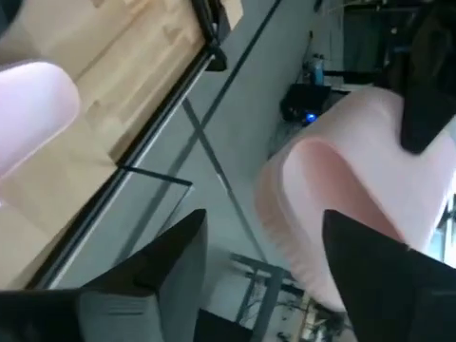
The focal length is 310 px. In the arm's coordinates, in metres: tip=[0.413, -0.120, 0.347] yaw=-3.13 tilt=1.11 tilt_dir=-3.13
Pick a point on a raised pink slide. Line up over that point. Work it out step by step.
Raised pink slide: pixel (359, 190)
Spot straight below the gripper: left of the image
Gap right in the image ≈ 0.074 m
Gap up in the image ≈ -0.014 m
Image right, in the arm's axes = (cos(yaw), sin(yaw)) = (cos(-3.13), sin(-3.13)) = (-1.000, -0.012)
Image up, in the arm's axes = (-sin(yaw), cos(yaw)) = (0.012, -1.000)
Move = gap right × image right + gap up × image up = 0.074 × (-1.000, -0.012) + (-0.014) × (0.012, -1.000) = (-0.074, 0.013) m
Target = tip + move = (0.413, -0.120) + (-0.074, 0.013) = (0.339, -0.107) m
Length of the move = √((-0.074)² + 0.013²) = 0.075 m
Lined up to begin with (within 0.02 m)? 0.075 ≥ 0.02, so no
